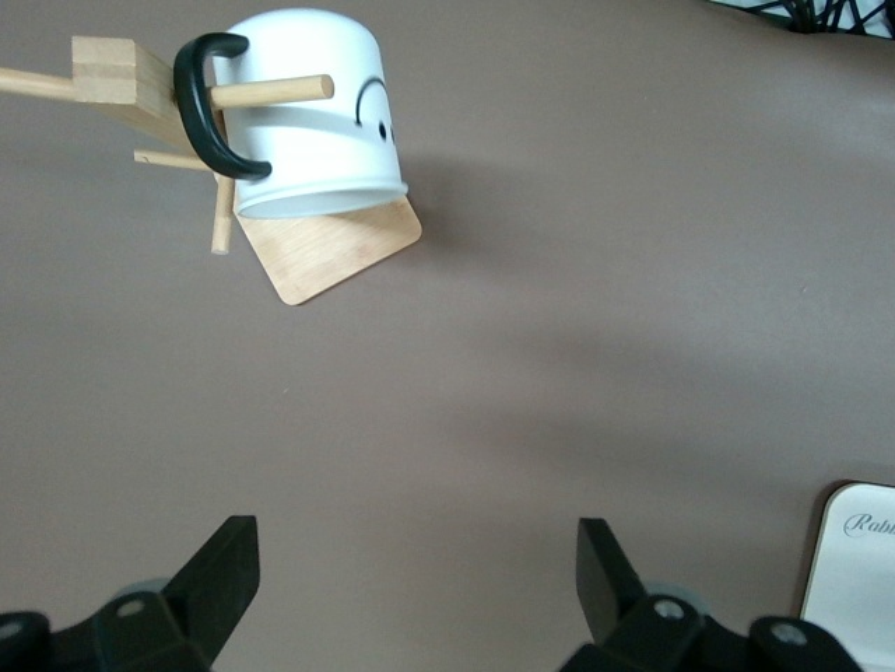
**In which direction and by how much should the end effector translate sideways to align with the cup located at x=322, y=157? Measure in cm. Roughly is fine.**
left by 5

**What's the range from the camera to the cup? Measure in cm. Roughly is fine.**
27

